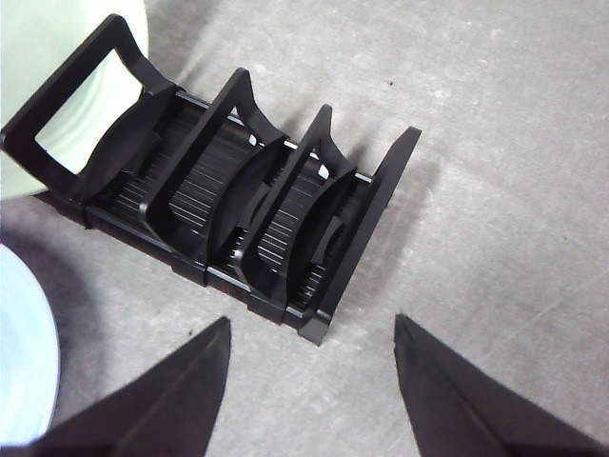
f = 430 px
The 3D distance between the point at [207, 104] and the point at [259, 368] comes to 7.2 inches.
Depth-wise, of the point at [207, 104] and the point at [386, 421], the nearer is the point at [386, 421].
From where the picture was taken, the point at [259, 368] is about 10.2 inches away.
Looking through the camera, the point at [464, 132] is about 13.0 inches away.
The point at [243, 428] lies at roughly 9.7 inches from the camera.
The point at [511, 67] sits 14.1 inches from the camera.
